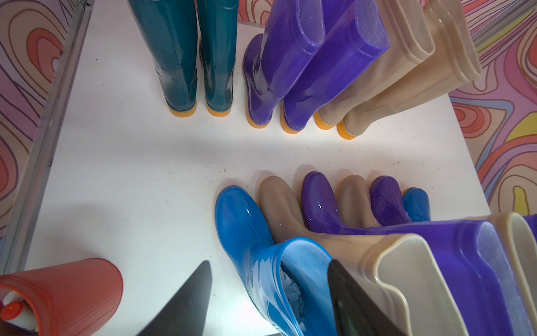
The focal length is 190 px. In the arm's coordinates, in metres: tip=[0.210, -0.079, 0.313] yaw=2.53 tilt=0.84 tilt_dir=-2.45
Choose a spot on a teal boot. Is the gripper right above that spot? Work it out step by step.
Teal boot: at (217, 12)
Spot straight below the gripper: (228, 246)
Error right in the image ≈ -0.043 m
Error up in the image ≈ 0.232 m
Image right, in the arm's axes = (cos(yaw), sin(yaw)) = (cos(2.53), sin(2.53)) = (-0.819, 0.574)
Image up, in the arm's axes = (-sin(yaw), cos(yaw)) = (-0.574, -0.819)
Move = error right × image right + error up × image up = -0.043 × (-0.819, 0.574) + 0.232 × (-0.574, -0.819) = (-0.098, -0.215) m
Target = tip + move = (0.210, -0.079) + (-0.098, -0.215) = (0.112, -0.294) m
Distance to move = √((-0.098)² + (-0.215)²) = 0.236 m
Lined up (within 0.02 m)? 0.236 ≥ 0.02, so no
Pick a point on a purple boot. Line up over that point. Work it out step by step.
Purple boot: at (280, 51)
Spot straight below the gripper: (228, 246)
Error right in the image ≈ 0.038 m
Error up in the image ≈ 0.231 m
Image right, in the arm's axes = (cos(yaw), sin(yaw)) = (cos(2.53), sin(2.53)) = (-0.819, 0.574)
Image up, in the arm's axes = (-sin(yaw), cos(yaw)) = (-0.574, -0.819)
Move = error right × image right + error up × image up = 0.038 × (-0.819, 0.574) + 0.231 × (-0.574, -0.819) = (-0.164, -0.167) m
Target = tip + move = (0.210, -0.079) + (-0.164, -0.167) = (0.046, -0.246) m
Distance to move = √((-0.164)² + (-0.167)²) = 0.234 m
Already lined up (within 0.02 m)? 0.234 ≥ 0.02, so no
